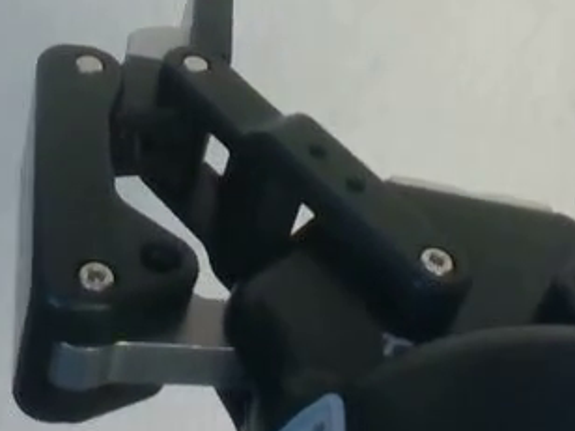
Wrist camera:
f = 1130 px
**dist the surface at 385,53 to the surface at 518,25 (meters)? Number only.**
0.053

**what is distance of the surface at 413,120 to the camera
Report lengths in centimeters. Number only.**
47.3

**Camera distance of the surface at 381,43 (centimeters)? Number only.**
44.7

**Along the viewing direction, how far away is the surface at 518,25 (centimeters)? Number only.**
44.5

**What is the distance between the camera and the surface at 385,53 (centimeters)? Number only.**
44.9

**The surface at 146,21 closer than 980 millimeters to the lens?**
yes

